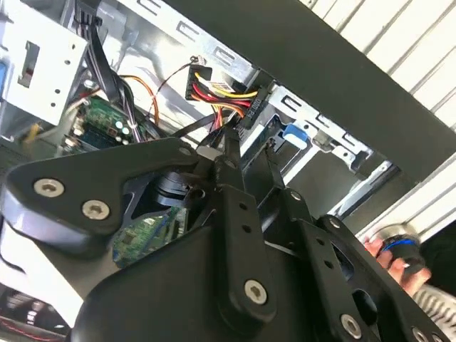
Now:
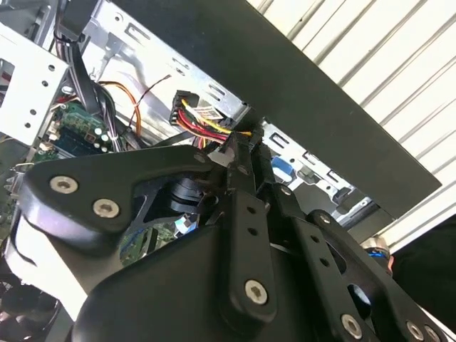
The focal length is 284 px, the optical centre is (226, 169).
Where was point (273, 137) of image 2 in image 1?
[285, 100]
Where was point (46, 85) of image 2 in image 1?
[68, 63]
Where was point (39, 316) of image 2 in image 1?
hidden
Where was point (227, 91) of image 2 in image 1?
[236, 55]
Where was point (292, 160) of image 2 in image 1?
[306, 127]
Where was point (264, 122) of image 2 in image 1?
[275, 85]
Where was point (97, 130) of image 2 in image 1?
[118, 124]
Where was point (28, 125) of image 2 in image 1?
[53, 105]
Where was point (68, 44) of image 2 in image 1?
[87, 27]
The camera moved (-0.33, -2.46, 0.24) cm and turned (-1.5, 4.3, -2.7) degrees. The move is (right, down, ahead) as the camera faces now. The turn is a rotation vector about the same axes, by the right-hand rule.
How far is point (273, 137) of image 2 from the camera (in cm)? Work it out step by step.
Match in image 1: (285, 100)
Lens distortion: small
Without the rotation = (285, 100) rotated by (1.5, -4.3, 2.7) degrees = (267, 95)
Disparity in y = 95 - 137 = -42 px
Pixels from centre = 95 - 169 = -74 px
Depth = (focal length · move down - pixels from centre · move ahead) / disparity = (284 · (-2.46) - (-74) · 0.24) / (-42) = (-698.64 - (-17.76)) / (-42) = -680.88 / (-42) = 16.2 cm
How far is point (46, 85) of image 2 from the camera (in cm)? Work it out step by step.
Match in image 1: (68, 63)
Lens distortion: small
Without the rotation = (68, 63) rotated by (1.5, -4.3, 2.7) degrees = (43, 41)
Disparity in y = 41 - 85 = -44 px
Pixels from centre = 41 - 169 = -128 px
Depth = (focal length · move down - pixels from centre · move ahead) / disparity = (284 · (-2.46) - (-128) · 0.24) / (-44) = (-698.64 - (-30.72)) / (-44) = -667.92 / (-44) = 15.2 cm
